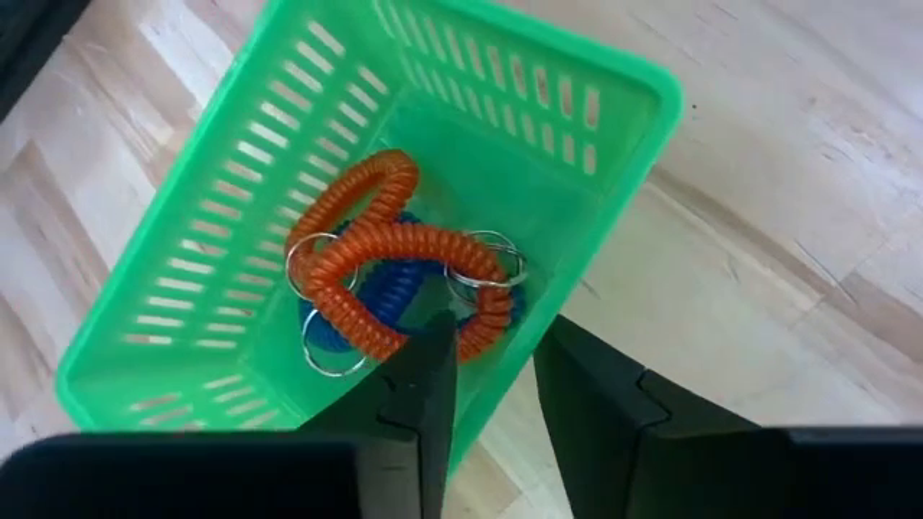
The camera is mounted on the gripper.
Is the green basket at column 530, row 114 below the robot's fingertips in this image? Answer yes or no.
no
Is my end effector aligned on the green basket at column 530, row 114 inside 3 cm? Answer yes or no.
no
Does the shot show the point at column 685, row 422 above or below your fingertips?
below
